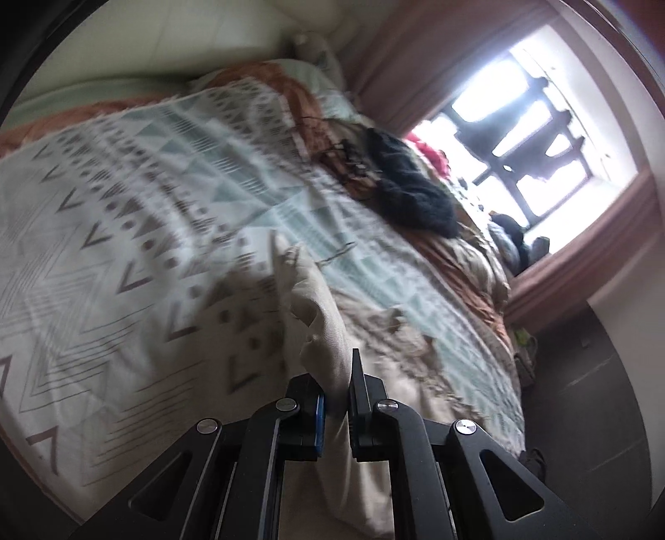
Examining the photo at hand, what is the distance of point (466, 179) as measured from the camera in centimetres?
187.5

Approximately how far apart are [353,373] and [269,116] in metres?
0.718

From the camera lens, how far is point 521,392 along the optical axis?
56.34 inches

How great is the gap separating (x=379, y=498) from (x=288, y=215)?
477mm

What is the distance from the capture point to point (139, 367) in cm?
17.1

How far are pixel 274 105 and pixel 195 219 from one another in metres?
0.489

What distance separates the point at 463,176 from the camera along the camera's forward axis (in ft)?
5.986

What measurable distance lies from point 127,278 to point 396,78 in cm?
157.6

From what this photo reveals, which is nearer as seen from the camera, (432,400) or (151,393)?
(151,393)

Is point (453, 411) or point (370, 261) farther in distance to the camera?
point (370, 261)

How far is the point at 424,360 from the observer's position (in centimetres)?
47.5

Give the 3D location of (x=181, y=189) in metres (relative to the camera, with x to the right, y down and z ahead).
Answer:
(-0.236, -0.155, 0.324)

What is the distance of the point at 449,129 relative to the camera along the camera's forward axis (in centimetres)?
184.4

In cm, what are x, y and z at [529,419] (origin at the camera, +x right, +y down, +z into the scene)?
(137.8, 92.0, 122.2)

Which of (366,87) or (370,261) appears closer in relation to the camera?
(370,261)

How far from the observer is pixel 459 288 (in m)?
0.915

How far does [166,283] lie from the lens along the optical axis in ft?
0.756

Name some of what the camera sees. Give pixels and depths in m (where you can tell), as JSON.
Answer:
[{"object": "window", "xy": [528, 133]}, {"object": "patterned bedspread", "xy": [125, 233], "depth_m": 0.224}, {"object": "beige garment", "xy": [324, 332], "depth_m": 0.102}]
